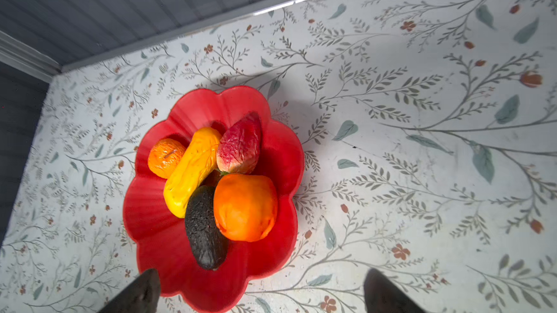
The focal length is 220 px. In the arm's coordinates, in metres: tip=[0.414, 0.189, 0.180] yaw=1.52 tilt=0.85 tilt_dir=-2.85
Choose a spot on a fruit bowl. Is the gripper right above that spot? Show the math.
Fruit bowl: pixel (282, 157)
Spot straight below the gripper: (319, 254)
Offset right in the image ~ -0.031 m
Offset up in the image ~ 0.101 m
Image right, in the arm's axes = (cos(yaw), sin(yaw)) = (cos(1.52), sin(1.52)) = (0.051, 0.999)
Image up, in the arm's axes = (-sin(yaw), cos(yaw)) = (-0.999, 0.051)
Move = offset right * image right + offset up * image up = -0.031 * (0.051, 0.999) + 0.101 * (-0.999, 0.051) = (-0.102, -0.026) m
New position = tip + move = (0.414, 0.189) + (-0.102, -0.026) = (0.312, 0.163) m
Distance to move = sqrt((-0.102)**2 + (-0.026)**2) = 0.105 m
Lined up (within 0.02 m)? 0.105 >= 0.02, so no
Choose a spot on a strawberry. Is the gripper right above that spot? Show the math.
Strawberry: pixel (240, 146)
Spot straight below the gripper: (319, 254)
Offset right in the image ~ -0.076 m
Offset up in the image ~ 0.111 m
Image right, in the arm's axes = (cos(yaw), sin(yaw)) = (cos(1.52), sin(1.52)) = (0.051, 0.999)
Image up, in the arm's axes = (-sin(yaw), cos(yaw)) = (-0.999, 0.051)
Move = offset right * image right + offset up * image up = -0.076 * (0.051, 0.999) + 0.111 * (-0.999, 0.051) = (-0.115, -0.070) m
New position = tip + move = (0.414, 0.189) + (-0.115, -0.070) = (0.299, 0.119) m
Distance to move = sqrt((-0.115)**2 + (-0.070)**2) = 0.135 m
Lined up (within 0.02 m)? 0.135 >= 0.02, so no
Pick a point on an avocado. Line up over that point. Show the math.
Avocado: pixel (203, 227)
Spot straight below the gripper: (319, 254)
Offset right in the image ~ -0.120 m
Offset up in the image ~ 0.026 m
Image right, in the arm's axes = (cos(yaw), sin(yaw)) = (cos(1.52), sin(1.52)) = (0.051, 0.999)
Image up, in the arm's axes = (-sin(yaw), cos(yaw)) = (-0.999, 0.051)
Move = offset right * image right + offset up * image up = -0.120 * (0.051, 0.999) + 0.026 * (-0.999, 0.051) = (-0.032, -0.119) m
New position = tip + move = (0.414, 0.189) + (-0.032, -0.119) = (0.382, 0.070) m
Distance to move = sqrt((-0.032)**2 + (-0.119)**2) = 0.123 m
Lined up before the move (within 0.02 m)? 0.123 >= 0.02, so no
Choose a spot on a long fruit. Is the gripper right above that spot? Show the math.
Long fruit: pixel (192, 173)
Spot straight below the gripper: (319, 254)
Offset right in the image ~ -0.147 m
Offset up in the image ~ 0.089 m
Image right, in the arm's axes = (cos(yaw), sin(yaw)) = (cos(1.52), sin(1.52)) = (0.051, 0.999)
Image up, in the arm's axes = (-sin(yaw), cos(yaw)) = (-0.999, 0.051)
Move = offset right * image right + offset up * image up = -0.147 * (0.051, 0.999) + 0.089 * (-0.999, 0.051) = (-0.096, -0.142) m
New position = tip + move = (0.414, 0.189) + (-0.096, -0.142) = (0.318, 0.047) m
Distance to move = sqrt((-0.096)**2 + (-0.142)**2) = 0.171 m
Lined up (within 0.02 m)? 0.171 >= 0.02, so no
